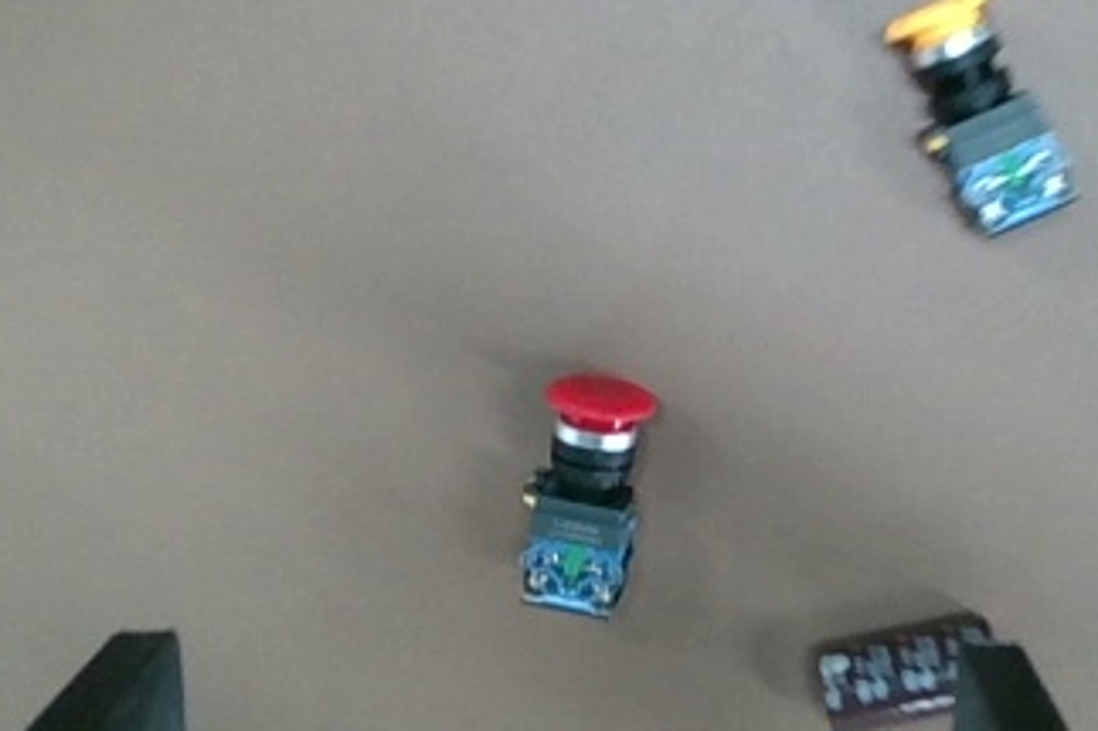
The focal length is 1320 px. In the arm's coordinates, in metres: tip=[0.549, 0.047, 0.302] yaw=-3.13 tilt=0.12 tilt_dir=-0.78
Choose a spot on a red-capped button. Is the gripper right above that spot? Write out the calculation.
Red-capped button: pixel (596, 402)
Spot straight below the gripper: (705, 335)
Error right in the image ≈ -0.036 m
Error up in the image ≈ -0.020 m
Image right, in the arm's axes = (cos(yaw), sin(yaw)) = (cos(-3.13), sin(-3.13)) = (-1.000, -0.012)
Image up, in the arm's axes = (-sin(yaw), cos(yaw)) = (0.012, -1.000)
Move = error right × image right + error up × image up = -0.036 × (-1.000, -0.012) + (-0.020) × (0.012, -1.000) = (0.036, 0.020) m
Target = tip + move = (0.549, 0.047) + (0.036, 0.020) = (0.585, 0.067) m
Distance to move = √(0.036² + 0.020²) = 0.041 m
Lined up (within 0.02 m)? 0.041 ≥ 0.02, so no
